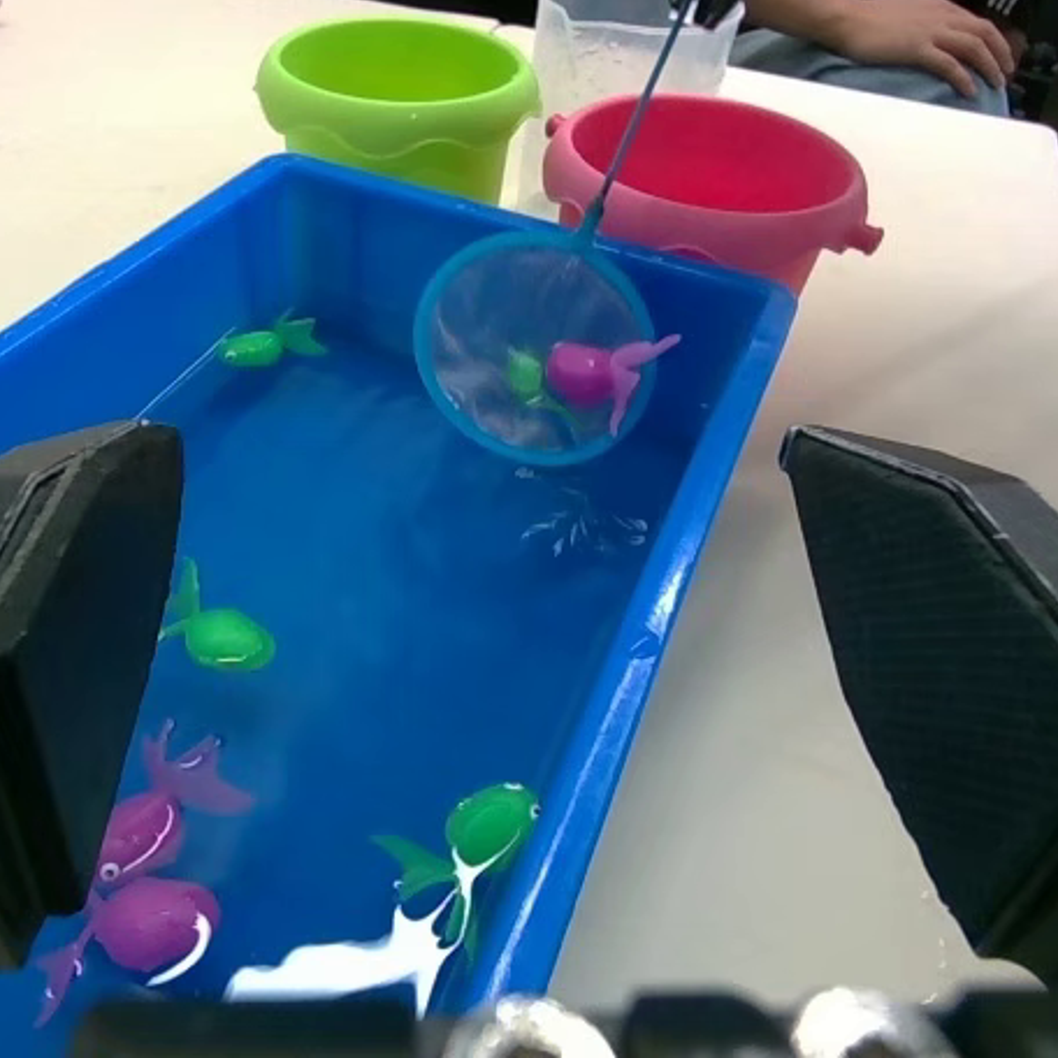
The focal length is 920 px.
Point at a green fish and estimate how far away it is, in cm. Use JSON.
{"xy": [221, 639], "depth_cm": 24.1}
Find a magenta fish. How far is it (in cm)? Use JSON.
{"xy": [154, 924], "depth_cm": 18.8}
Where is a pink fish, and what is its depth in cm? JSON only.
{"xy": [588, 374], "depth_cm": 28.8}
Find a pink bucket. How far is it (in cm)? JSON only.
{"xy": [738, 186], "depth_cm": 37.9}
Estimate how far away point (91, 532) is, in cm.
6.9
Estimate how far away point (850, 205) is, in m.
0.312
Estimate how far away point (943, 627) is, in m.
0.070
